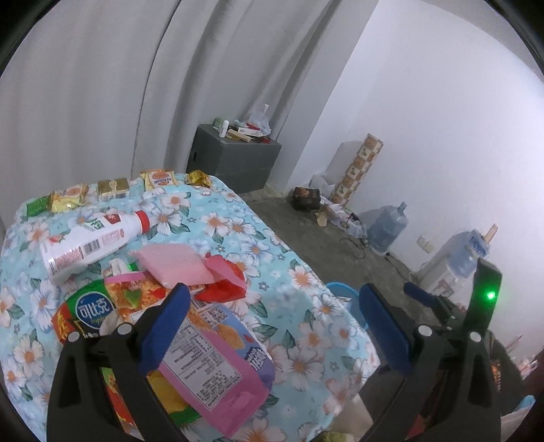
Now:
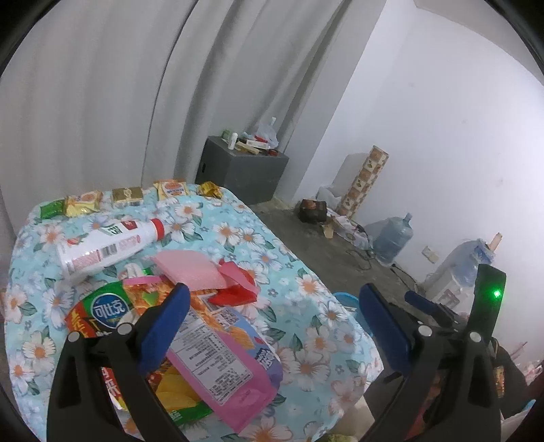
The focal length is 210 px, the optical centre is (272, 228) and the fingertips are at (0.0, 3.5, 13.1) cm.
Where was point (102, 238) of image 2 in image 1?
[84, 234]
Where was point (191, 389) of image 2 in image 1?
[177, 394]
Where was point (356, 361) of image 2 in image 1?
[351, 358]
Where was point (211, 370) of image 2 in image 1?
[198, 373]
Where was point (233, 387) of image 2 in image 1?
[222, 390]
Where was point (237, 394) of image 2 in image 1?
[227, 397]
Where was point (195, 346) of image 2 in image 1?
[180, 348]
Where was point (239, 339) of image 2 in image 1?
[228, 338]
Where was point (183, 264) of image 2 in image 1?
[168, 258]
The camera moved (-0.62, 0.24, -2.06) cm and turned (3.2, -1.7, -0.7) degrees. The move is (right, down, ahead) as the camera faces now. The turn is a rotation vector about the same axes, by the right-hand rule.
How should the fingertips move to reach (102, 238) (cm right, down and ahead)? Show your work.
In image 1: (84, 234)
Lens distortion: too large to triangulate
Depth ≈ 22.7 cm
Right of the camera ≈ -24.3 cm
Down from the camera ≈ 1.4 cm
From the fingertips = (right, down, depth) - fingertips = (-24.3, 1.4, 22.7) - (0.0, 3.5, 13.1) = (-24.3, -2.1, 9.6) cm
Would closing now pinch that exact spot? no
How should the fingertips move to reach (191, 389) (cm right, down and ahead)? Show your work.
In image 1: (177, 394)
Lens distortion: too large to triangulate
Depth ≈ 16.1 cm
Right of the camera ≈ -8.6 cm
Down from the camera ≈ 17.0 cm
From the fingertips = (right, down, depth) - fingertips = (-8.6, 17.0, 16.1) - (0.0, 3.5, 13.1) = (-8.6, 13.5, 3.0) cm
Would closing now pinch that exact spot? no
